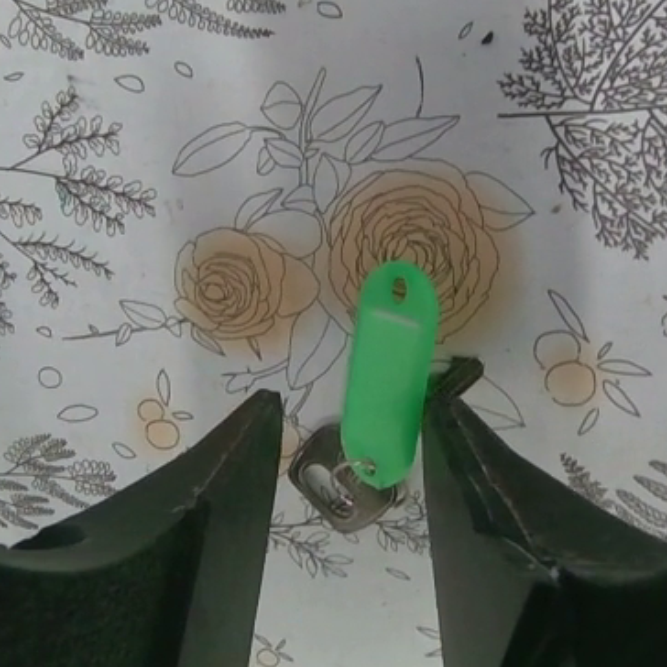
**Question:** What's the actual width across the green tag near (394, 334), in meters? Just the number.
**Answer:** 0.016

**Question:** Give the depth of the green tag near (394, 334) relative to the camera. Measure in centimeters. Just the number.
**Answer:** 14.0

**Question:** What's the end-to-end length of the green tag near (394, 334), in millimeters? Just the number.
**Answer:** 46

